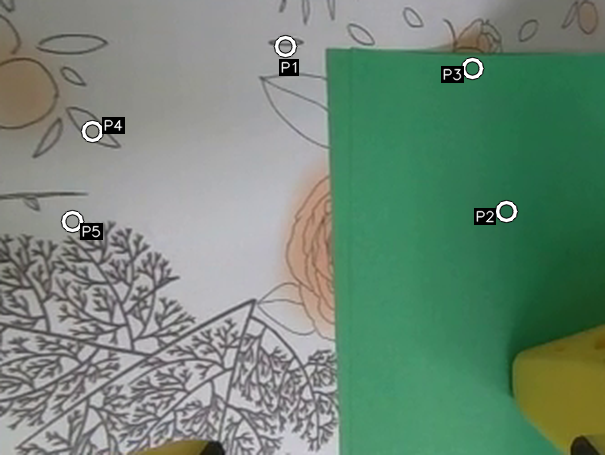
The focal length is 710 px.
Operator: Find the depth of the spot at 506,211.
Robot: Roughly 16.2 centimetres from the viewpoint.
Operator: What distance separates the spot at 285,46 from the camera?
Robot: Around 14.7 centimetres.
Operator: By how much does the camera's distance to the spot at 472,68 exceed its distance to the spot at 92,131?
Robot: Roughly 2.6 centimetres farther from the camera.
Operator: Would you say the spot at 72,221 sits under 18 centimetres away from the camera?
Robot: yes
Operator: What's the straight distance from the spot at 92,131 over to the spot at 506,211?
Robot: Looks like 9.2 centimetres.
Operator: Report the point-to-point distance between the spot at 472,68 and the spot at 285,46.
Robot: Best guess: 4.3 centimetres.
